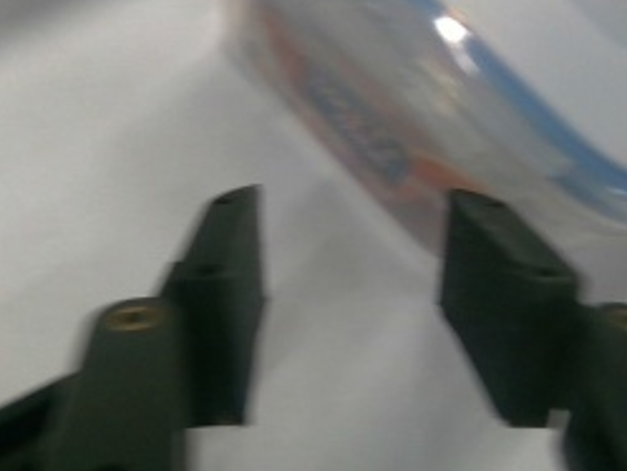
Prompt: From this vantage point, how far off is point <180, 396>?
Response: About 2.5 in

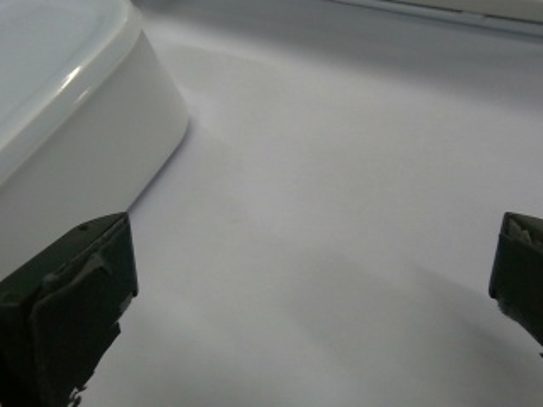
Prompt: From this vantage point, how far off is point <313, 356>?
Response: About 4.6 in

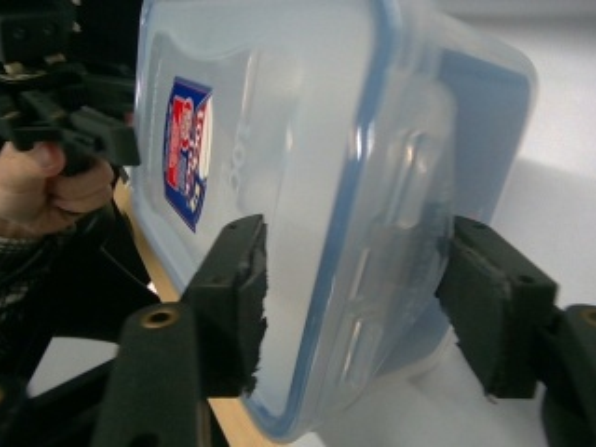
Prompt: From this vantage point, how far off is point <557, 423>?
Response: About 2.5 in

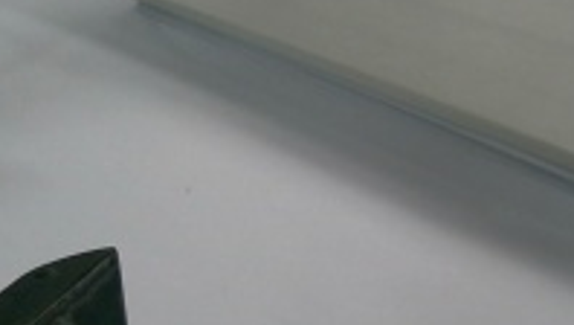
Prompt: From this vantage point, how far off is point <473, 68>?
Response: About 11.3 in

